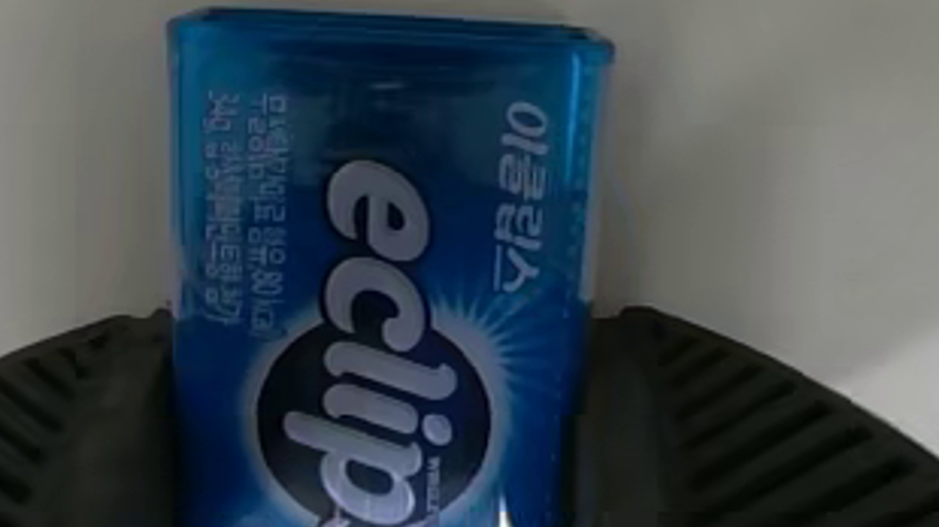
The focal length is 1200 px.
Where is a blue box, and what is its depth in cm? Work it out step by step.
Pixel: (380, 171)
Endpoints: (177, 397), (568, 415)
Span in pixels = √((568 - 177)² + (415 - 397)²) = 391 px
Physical span ≈ 3.5 cm
Distance = focal length · physical span / span in pixels = 1200 · 3.5 / 391 = 10.7 cm
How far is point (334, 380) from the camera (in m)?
0.104
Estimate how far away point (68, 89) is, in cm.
12.3
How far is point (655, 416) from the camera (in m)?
0.097
